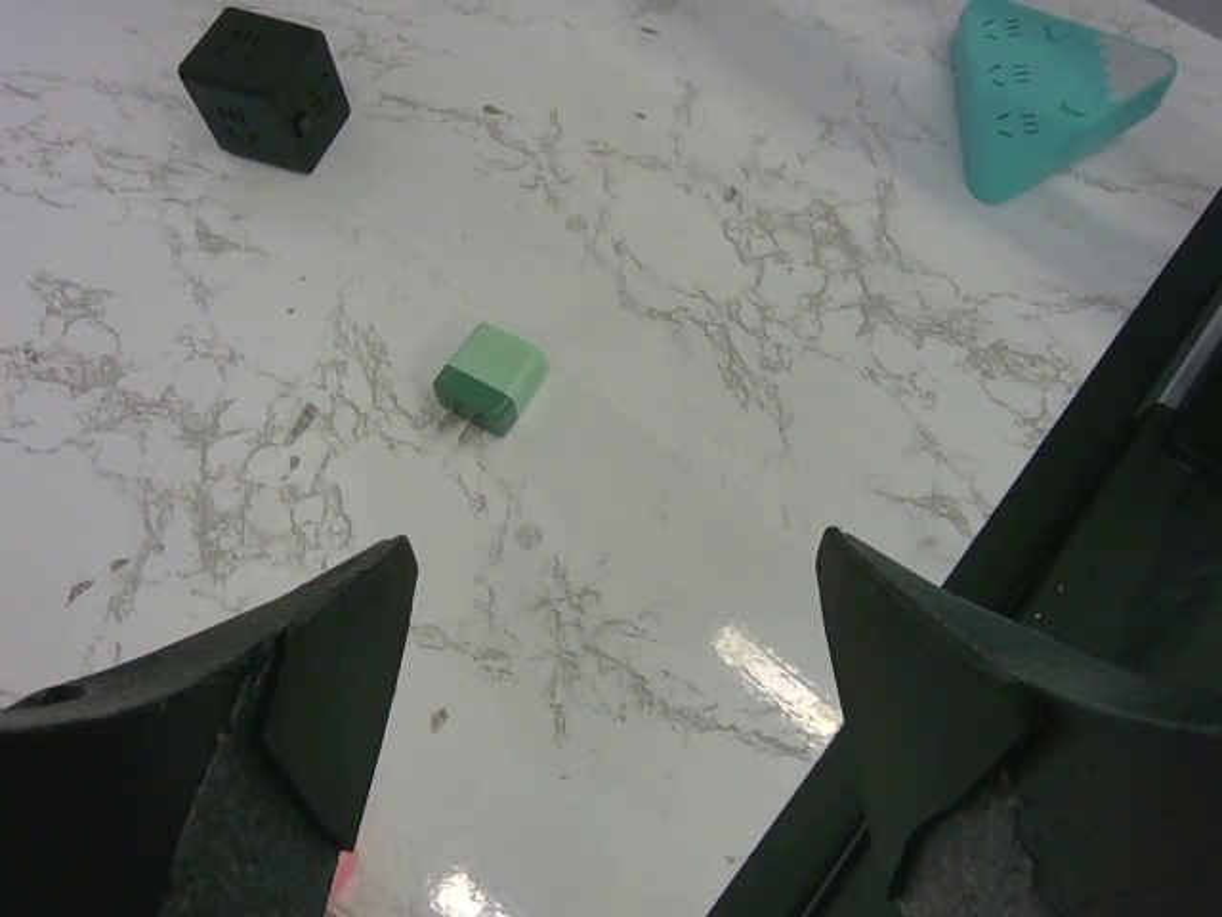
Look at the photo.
Width of the small green adapter greater than 19 mm? Write 1 for yes and 0 for no.
=> 1
How far from the black cube seen at (260, 77) is the small green adapter seen at (489, 381) (mm)? Answer in a sentence.
=> Between the small green adapter seen at (489, 381) and the black cube seen at (260, 77), the distance is 216 mm.
From where this photo was taken, how far away is the small green adapter (mm)? Answer in a sentence.
=> Seen from the camera, the small green adapter lies at a depth of 370 mm.
